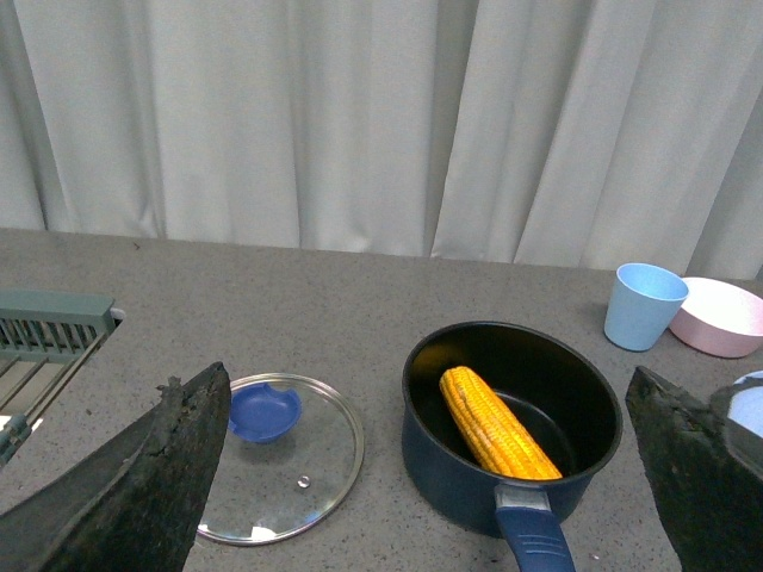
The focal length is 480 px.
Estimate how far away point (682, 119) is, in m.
0.594
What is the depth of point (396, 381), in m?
0.491
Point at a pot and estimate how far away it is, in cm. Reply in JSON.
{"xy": [552, 387], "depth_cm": 43.5}
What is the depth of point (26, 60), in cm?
59.4
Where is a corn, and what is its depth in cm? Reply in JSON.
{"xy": [498, 440], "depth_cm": 36.3}
